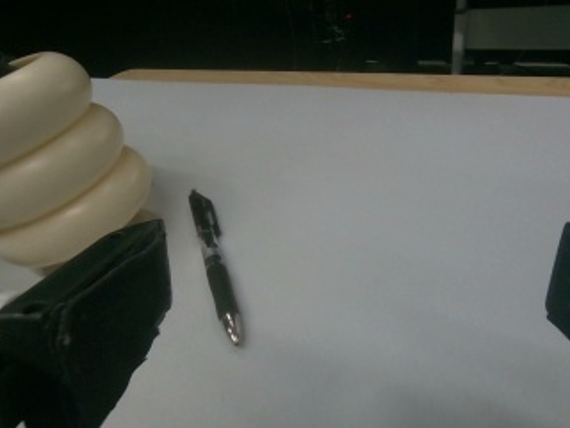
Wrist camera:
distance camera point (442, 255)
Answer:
210 mm
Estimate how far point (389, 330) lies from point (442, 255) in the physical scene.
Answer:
58 mm
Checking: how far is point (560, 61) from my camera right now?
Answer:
1608 mm
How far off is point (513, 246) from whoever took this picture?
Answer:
204 mm
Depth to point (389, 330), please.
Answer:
182 mm
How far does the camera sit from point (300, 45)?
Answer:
1602 mm
